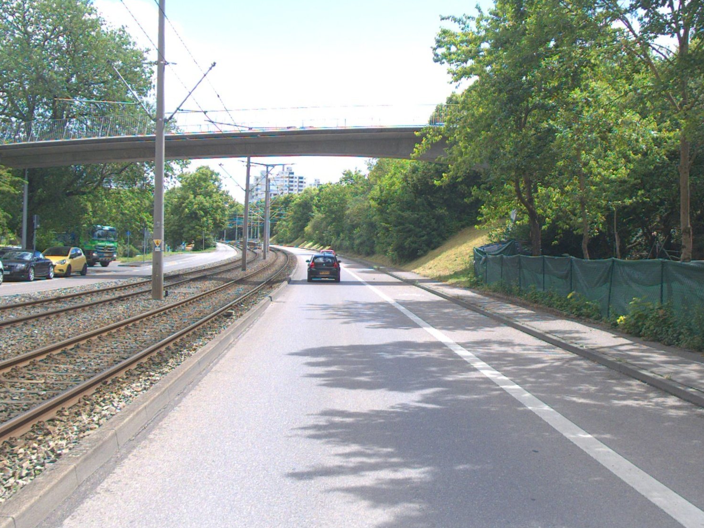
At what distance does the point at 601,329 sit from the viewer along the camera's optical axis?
15536mm

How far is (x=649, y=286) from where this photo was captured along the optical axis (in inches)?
577

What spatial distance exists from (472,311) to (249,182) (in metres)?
34.9

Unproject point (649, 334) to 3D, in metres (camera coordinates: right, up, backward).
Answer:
(5.26, -1.18, -13.48)

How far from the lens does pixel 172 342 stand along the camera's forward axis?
13357mm

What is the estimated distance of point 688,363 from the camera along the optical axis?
1068 cm

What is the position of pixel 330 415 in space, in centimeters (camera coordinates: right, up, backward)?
(-22, -144, -769)

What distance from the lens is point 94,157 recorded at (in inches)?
1690

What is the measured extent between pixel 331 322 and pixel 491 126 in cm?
817

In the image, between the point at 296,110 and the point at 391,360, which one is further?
the point at 296,110

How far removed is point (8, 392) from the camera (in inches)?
367

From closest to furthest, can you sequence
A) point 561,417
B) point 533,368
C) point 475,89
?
point 561,417, point 533,368, point 475,89

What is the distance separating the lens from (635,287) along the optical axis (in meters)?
15.3

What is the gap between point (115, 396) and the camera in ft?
29.2

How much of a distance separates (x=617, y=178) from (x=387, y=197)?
140 ft

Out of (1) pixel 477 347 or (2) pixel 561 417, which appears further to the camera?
(1) pixel 477 347

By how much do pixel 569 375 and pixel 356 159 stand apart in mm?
33051

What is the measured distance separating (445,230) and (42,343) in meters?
46.4

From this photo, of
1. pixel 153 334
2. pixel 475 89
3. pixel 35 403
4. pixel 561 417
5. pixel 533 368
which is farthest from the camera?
pixel 475 89

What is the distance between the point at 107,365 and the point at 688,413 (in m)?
8.05

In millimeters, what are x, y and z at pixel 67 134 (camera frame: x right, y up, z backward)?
(-17898, 7785, -48544)

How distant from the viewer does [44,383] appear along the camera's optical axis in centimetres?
985
